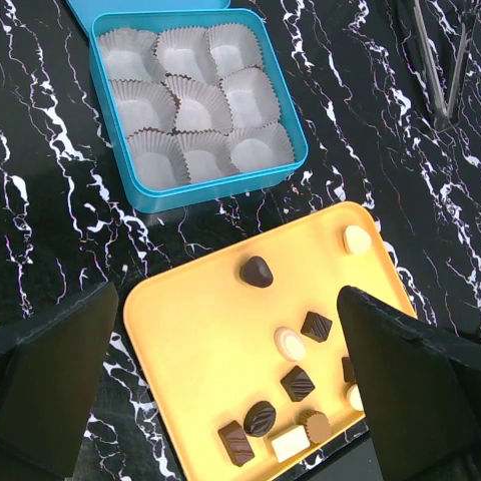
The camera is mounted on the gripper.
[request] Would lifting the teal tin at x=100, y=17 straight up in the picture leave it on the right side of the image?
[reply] no
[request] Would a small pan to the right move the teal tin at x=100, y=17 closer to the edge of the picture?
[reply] yes
